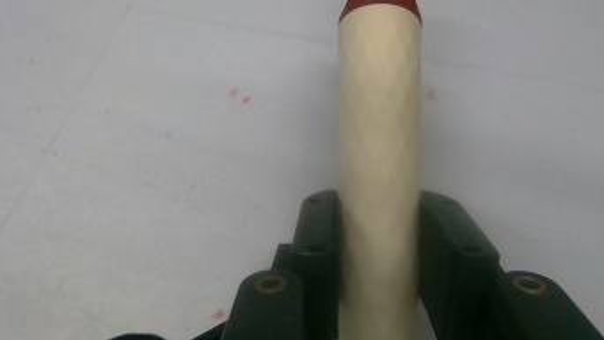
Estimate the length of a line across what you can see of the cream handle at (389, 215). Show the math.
Physical size ≈ 1.8 cm
Opposite edges: (341, 215), (416, 215)
Apparent size = 416 - 341 = 75 px
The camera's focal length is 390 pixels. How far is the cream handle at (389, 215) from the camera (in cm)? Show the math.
Distance from the camera = focal length · physical size / apparent size = 390 · 1.8 / 75 = 9.4 cm
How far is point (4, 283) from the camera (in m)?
0.125
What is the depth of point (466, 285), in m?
0.074
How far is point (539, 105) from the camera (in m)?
0.143
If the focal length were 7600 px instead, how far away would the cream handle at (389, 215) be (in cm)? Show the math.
Distance from the camera = focal length · physical size / apparent size = 7600 · 1.8 / 75 = 182.4 cm
